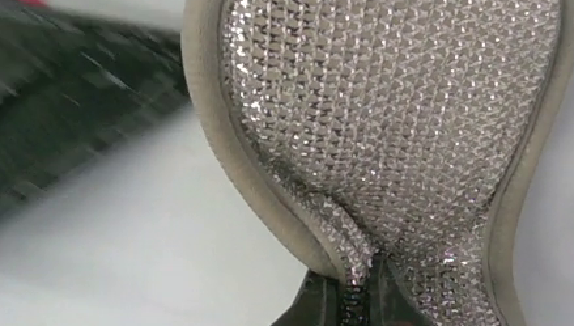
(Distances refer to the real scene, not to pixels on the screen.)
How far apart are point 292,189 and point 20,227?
0.102 metres

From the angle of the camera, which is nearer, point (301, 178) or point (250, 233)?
point (301, 178)

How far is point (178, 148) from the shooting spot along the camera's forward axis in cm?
17.9

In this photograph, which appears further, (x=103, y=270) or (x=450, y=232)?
(x=103, y=270)

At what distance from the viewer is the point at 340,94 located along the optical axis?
0.426 feet

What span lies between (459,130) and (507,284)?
45mm

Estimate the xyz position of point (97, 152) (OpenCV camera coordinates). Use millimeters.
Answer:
(-49, -2, 156)

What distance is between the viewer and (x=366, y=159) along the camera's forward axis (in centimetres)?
13.1

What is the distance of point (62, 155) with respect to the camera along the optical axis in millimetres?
154

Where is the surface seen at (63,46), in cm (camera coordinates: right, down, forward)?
(-5.3, -2.8, 14.6)

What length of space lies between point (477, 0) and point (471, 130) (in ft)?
0.098

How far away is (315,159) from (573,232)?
0.329ft

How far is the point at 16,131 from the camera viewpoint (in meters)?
0.150

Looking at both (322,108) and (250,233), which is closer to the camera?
(322,108)

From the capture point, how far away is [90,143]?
15.4 cm

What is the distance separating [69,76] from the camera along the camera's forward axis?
0.487ft

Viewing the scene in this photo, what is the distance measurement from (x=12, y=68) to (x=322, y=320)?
9.8 cm

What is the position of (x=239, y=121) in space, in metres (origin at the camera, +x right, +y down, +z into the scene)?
(-0.010, -0.009, 0.132)

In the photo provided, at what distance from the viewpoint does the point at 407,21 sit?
126mm

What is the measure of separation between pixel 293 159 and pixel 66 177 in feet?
0.211

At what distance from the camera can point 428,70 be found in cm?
13.0
